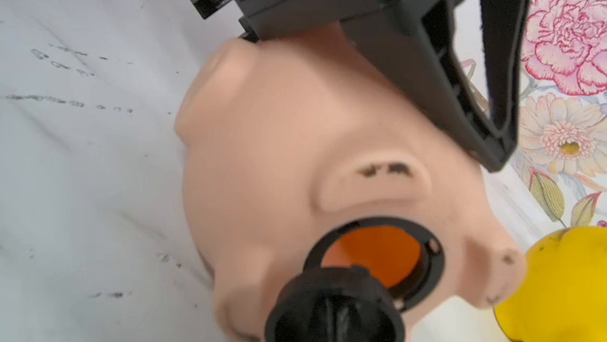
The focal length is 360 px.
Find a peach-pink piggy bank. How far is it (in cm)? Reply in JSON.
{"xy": [324, 178], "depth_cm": 8.5}
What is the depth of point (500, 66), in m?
0.111
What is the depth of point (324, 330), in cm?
8.1
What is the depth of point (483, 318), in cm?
24.0
